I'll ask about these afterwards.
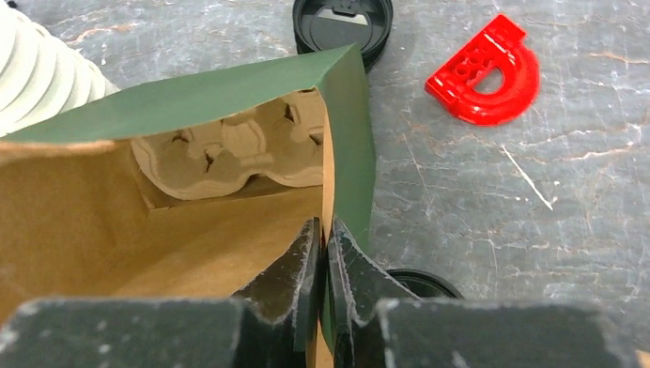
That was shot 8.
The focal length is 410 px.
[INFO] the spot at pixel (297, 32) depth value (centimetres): 36.8
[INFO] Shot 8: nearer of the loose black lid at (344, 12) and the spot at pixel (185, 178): spot at pixel (185, 178)
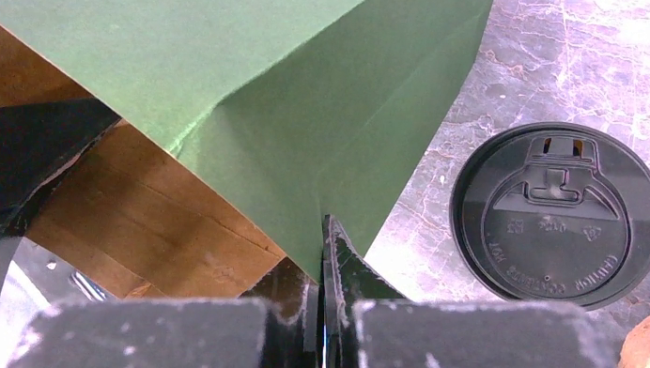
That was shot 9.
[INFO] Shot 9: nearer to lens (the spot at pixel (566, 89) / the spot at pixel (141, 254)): spot at pixel (141, 254)
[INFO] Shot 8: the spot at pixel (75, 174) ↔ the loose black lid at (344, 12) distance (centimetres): 26.8
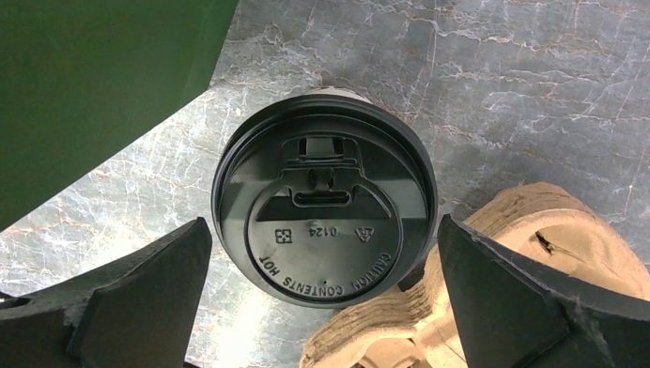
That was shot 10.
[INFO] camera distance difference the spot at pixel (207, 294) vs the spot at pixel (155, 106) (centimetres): 14.5
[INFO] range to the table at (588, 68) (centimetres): 23.7
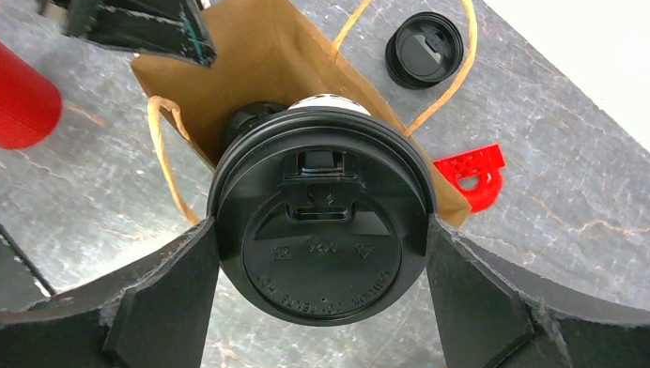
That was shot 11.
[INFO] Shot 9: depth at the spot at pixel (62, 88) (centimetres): 20.4
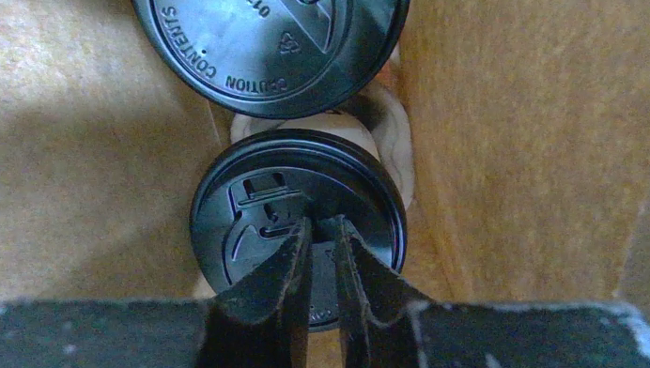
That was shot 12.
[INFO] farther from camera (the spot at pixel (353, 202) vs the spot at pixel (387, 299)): spot at pixel (353, 202)
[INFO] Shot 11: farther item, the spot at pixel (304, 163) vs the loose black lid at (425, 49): loose black lid at (425, 49)
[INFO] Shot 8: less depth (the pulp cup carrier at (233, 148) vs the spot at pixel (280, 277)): spot at pixel (280, 277)
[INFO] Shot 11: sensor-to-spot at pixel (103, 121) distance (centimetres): 52.7
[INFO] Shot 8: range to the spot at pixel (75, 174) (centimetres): 25.9
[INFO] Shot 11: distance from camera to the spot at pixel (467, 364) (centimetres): 10.4
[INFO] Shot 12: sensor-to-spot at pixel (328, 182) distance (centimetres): 14.6
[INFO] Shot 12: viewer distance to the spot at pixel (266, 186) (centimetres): 15.2
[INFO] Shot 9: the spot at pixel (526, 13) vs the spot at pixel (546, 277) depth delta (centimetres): 11.4
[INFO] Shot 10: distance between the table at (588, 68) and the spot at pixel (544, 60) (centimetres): 2.7
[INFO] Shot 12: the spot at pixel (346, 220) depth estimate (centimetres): 14.2
